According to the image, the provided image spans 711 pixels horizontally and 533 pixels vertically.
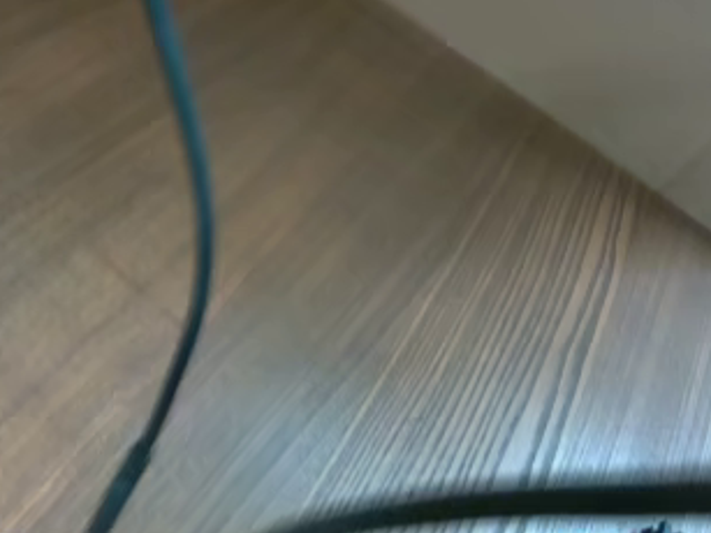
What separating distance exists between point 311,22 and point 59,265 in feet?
1.290

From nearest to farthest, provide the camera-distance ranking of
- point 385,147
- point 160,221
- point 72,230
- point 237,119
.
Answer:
point 72,230, point 160,221, point 237,119, point 385,147

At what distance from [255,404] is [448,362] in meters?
0.162

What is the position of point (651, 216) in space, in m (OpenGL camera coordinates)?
(0.301, 0.049, -0.795)

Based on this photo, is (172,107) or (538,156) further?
(538,156)

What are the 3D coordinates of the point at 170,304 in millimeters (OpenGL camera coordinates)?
(-126, -26, -502)

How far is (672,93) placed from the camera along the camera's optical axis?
29.88 inches

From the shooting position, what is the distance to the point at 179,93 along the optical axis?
614 millimetres

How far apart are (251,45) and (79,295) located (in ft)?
1.059

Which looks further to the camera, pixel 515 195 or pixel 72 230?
pixel 515 195

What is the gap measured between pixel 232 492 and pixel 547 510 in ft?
0.723

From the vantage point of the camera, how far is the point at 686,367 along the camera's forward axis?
0.682 m

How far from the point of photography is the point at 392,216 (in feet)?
2.102

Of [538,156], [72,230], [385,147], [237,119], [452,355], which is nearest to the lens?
[72,230]

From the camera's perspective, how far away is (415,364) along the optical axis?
0.559 m

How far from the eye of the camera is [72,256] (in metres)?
0.493

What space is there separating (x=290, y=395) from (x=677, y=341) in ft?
1.271

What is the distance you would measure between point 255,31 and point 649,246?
0.435 metres

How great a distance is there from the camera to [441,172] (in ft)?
2.302

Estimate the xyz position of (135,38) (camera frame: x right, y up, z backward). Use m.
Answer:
(-0.189, 0.195, -0.644)

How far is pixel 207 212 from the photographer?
561mm

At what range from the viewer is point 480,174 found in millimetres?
723

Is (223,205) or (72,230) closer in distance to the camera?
(72,230)
